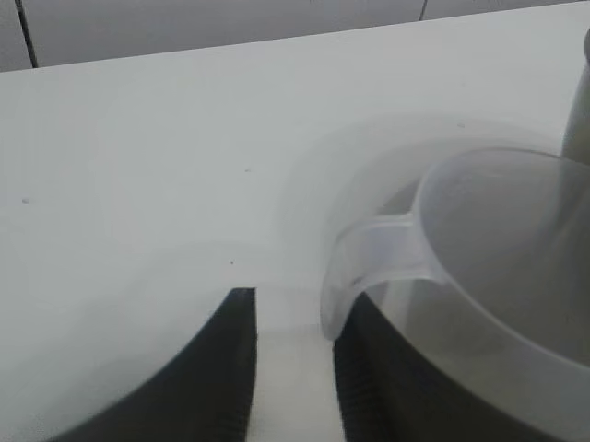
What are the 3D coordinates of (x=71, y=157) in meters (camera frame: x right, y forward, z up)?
(-0.107, 0.223, 0.025)

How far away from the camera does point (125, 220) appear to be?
0.199 metres

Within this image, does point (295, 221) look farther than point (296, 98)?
No

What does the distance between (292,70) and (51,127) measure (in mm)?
148

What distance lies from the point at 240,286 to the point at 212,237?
0.091 feet

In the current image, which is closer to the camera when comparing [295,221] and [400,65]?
[295,221]

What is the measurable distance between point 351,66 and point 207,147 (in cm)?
13.2

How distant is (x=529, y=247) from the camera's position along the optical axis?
0.566 ft

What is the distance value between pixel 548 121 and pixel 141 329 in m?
0.274

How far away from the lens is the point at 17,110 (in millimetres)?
241

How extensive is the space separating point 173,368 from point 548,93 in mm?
339

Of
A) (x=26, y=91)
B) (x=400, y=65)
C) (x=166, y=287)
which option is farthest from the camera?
(x=400, y=65)

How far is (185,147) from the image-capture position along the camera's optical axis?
0.240 m

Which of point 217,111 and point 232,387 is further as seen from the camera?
point 217,111

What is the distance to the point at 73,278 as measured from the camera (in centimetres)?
17.4

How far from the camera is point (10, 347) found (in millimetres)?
152

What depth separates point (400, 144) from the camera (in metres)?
0.270

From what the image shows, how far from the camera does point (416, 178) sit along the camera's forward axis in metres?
0.249

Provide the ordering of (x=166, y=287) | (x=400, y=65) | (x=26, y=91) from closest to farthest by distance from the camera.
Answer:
(x=166, y=287)
(x=26, y=91)
(x=400, y=65)

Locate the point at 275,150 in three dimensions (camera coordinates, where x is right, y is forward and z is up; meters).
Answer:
(-0.014, 0.250, 0.031)

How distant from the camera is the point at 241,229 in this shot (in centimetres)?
20.4

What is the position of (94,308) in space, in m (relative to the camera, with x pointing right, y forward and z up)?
(-0.072, 0.167, -0.034)
